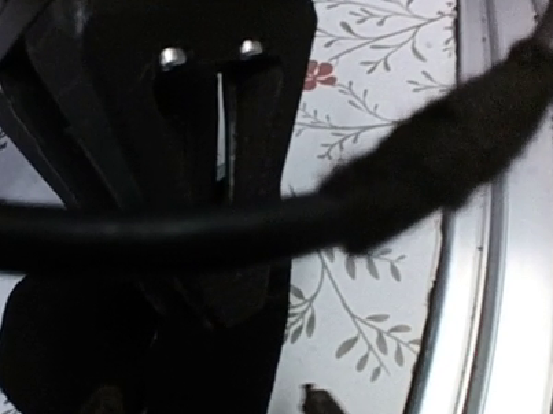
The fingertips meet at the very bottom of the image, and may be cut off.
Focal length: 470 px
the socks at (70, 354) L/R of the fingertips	left
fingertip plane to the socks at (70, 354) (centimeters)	2.8
